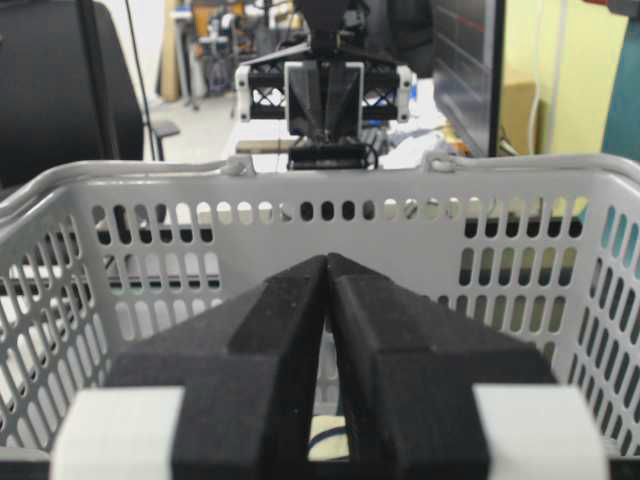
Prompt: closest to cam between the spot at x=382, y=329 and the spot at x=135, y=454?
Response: the spot at x=135, y=454

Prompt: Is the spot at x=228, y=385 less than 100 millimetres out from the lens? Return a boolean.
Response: true

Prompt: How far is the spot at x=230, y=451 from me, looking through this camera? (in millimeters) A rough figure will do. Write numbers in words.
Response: seventy-five millimetres

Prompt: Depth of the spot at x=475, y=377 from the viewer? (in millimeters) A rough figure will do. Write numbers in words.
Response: eighty millimetres

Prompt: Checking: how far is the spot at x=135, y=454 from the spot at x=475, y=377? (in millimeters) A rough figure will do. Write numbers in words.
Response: forty-one millimetres

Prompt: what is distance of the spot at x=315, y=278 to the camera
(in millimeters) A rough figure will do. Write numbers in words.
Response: one hundred thirty millimetres

